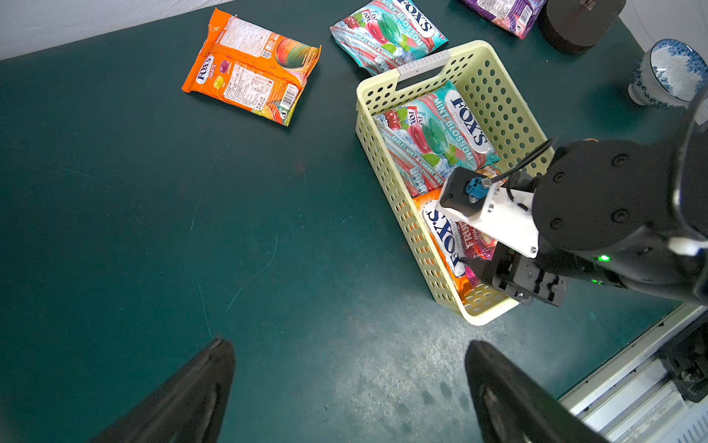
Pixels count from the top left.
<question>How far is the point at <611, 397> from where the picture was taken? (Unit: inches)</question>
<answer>13.1 inches.</answer>
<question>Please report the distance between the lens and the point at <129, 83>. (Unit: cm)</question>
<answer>35.2 centimeters.</answer>
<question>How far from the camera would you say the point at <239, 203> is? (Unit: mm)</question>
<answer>333 millimeters.</answer>
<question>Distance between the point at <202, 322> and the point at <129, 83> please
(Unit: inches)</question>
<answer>13.0 inches.</answer>
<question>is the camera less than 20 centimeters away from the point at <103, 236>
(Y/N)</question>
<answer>N.</answer>
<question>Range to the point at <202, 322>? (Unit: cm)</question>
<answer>30.0 centimeters.</answer>
